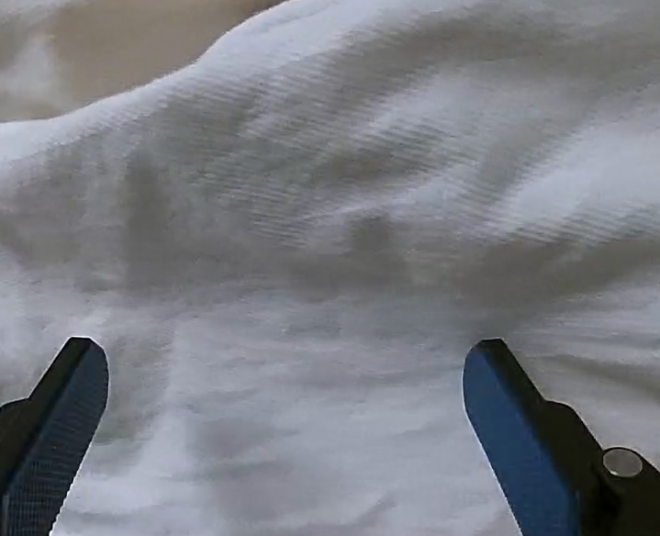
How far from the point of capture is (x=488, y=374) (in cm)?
10.4

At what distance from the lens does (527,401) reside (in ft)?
0.304

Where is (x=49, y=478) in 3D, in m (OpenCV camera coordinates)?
(-0.046, 0.037, 0.082)

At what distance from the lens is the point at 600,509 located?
7.1 centimetres

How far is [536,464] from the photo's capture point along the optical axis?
82 millimetres

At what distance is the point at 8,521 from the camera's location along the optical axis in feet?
0.216

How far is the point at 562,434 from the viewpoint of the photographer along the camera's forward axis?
84mm

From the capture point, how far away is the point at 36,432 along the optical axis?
8.0 centimetres

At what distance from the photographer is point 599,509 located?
0.232 ft

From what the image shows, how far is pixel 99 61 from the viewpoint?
0.122 meters
